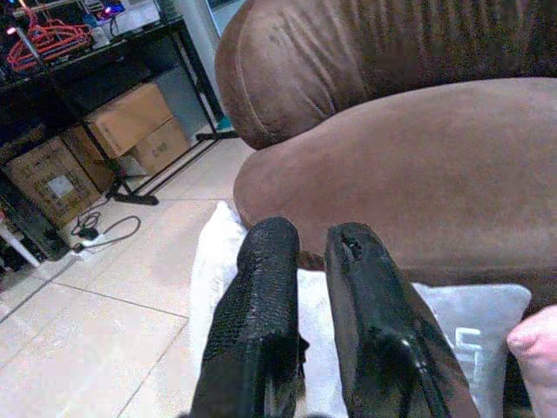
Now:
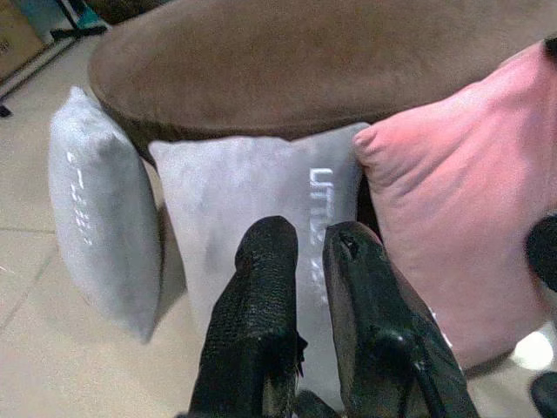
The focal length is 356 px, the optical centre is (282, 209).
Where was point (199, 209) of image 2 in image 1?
[333, 346]
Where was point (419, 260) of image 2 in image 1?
out of view
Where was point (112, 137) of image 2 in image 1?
hidden
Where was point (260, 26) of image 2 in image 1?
[397, 169]
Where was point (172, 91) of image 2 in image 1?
[311, 224]
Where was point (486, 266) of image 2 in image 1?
out of view
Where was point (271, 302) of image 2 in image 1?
on the gripper
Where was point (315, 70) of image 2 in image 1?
[456, 219]
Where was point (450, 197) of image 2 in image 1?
out of view
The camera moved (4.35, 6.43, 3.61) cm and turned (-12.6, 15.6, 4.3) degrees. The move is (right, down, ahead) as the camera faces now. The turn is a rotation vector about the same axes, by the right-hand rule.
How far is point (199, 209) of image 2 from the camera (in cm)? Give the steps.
Match in image 1: (333, 346)
Lens distortion: small
Without the rotation = (333, 346) rotated by (12.6, -15.6, -4.3) degrees = (242, 261)
Disparity in y = 261 - 209 = 52 px
Pixels from centre = 261 - 209 = 52 px
Depth = (focal length × move down - pixels from centre × move ahead) / disparity = (356 × 6.43 - 52 × 3.61) / 52 = (2289.08 - 187.72) / 52 = 2101.36 / 52 = 40.4 cm
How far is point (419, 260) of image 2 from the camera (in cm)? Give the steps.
Match in image 1: out of view, so can't triangulate
Estimated depth ≈ 40.1 cm
